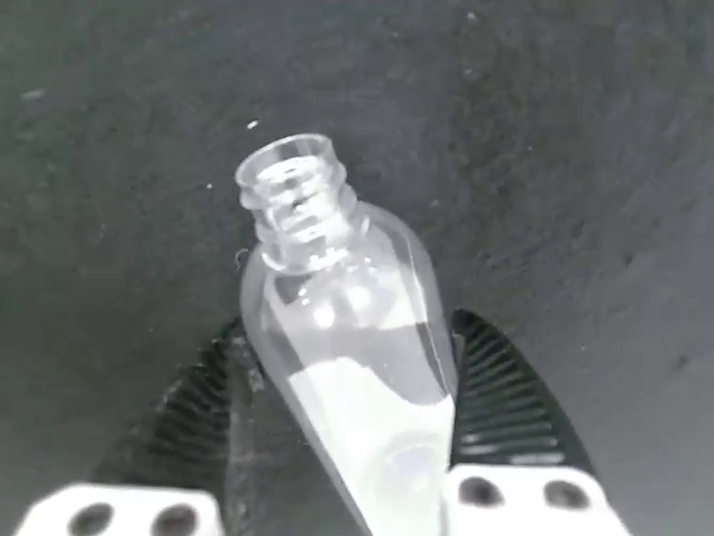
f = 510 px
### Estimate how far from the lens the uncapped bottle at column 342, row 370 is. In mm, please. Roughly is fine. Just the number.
118

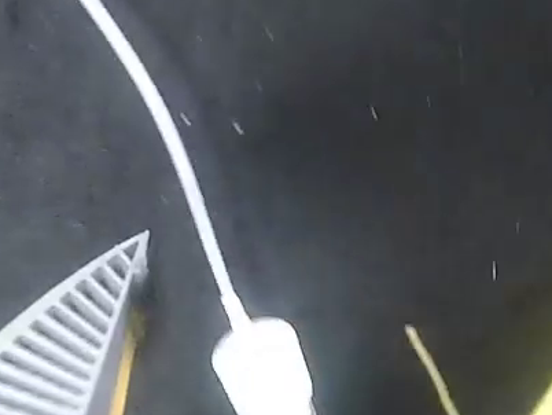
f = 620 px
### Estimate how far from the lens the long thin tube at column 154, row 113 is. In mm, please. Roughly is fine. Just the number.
153

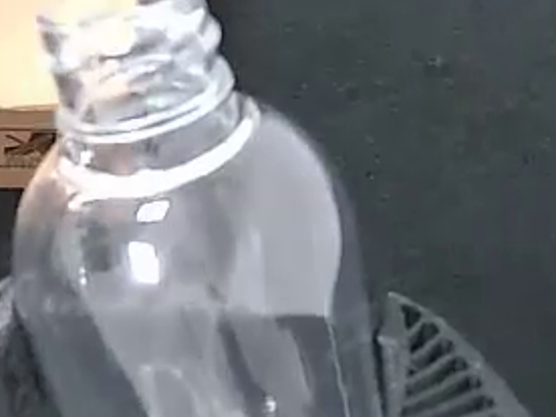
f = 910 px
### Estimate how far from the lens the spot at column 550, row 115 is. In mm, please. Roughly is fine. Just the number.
271

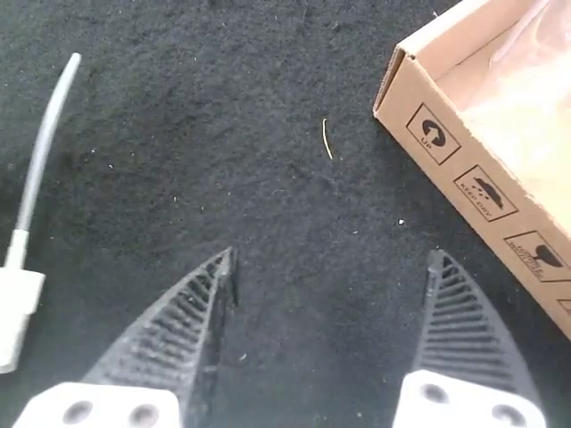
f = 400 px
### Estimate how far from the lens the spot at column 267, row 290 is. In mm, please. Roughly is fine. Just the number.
181

